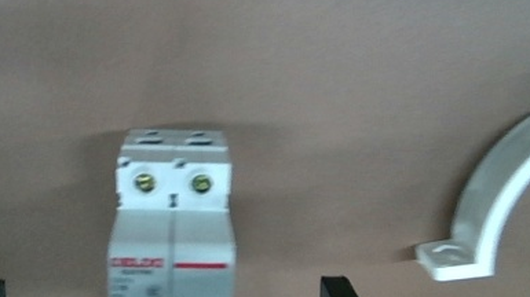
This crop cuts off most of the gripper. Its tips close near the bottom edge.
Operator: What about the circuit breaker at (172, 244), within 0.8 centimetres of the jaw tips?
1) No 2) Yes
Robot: 1)
